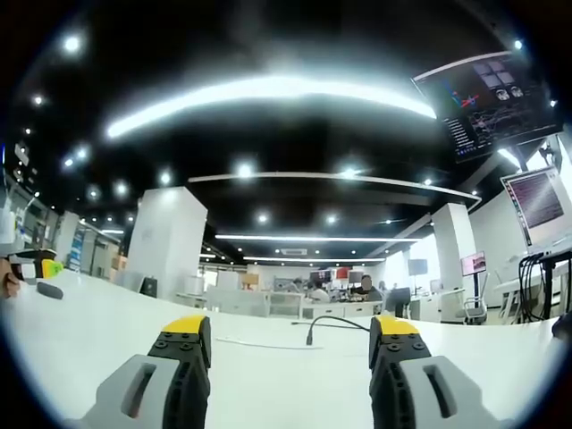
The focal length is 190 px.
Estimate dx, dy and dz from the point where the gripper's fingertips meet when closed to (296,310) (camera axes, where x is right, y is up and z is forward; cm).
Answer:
(8.3, -96.7, 205.2)

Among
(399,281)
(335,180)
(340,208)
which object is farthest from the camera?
(399,281)

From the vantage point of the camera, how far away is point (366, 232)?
5451mm

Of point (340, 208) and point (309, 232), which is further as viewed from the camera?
point (309, 232)

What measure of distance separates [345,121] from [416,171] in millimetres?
1715

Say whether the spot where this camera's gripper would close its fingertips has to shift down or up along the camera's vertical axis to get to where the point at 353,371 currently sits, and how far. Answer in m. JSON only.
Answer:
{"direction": "down", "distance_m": 0.197}

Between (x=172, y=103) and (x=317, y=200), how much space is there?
3.294 meters

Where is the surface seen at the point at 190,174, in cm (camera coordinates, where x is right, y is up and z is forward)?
(-188.7, 101.9, 322.2)

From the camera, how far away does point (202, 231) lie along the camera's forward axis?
360.0cm

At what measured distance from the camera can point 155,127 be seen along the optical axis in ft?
6.762

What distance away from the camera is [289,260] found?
5.460 m

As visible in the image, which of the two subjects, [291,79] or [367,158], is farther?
[367,158]

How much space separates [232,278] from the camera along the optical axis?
2421mm

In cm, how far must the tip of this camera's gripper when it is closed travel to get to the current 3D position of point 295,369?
25.1

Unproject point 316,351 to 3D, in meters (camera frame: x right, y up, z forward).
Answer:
(0.068, -0.298, 0.382)

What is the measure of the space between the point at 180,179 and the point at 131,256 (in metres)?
1.703

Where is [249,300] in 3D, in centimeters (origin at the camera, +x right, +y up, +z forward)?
(-27.8, -52.6, 127.3)

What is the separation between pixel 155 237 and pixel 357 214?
4.313 metres

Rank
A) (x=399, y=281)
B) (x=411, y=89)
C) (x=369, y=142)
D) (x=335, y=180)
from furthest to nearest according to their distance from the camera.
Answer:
(x=399, y=281), (x=335, y=180), (x=369, y=142), (x=411, y=89)

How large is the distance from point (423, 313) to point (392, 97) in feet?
9.019

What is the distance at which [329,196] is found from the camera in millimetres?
3629

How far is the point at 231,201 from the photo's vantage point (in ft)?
13.752

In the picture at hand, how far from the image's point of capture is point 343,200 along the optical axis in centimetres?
389.6

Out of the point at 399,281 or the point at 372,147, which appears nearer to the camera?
the point at 372,147

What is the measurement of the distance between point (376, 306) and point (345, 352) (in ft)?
7.548

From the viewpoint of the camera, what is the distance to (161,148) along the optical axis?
8.234ft

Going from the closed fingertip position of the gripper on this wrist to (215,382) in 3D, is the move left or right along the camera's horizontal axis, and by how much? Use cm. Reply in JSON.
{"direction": "left", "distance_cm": 11.9}
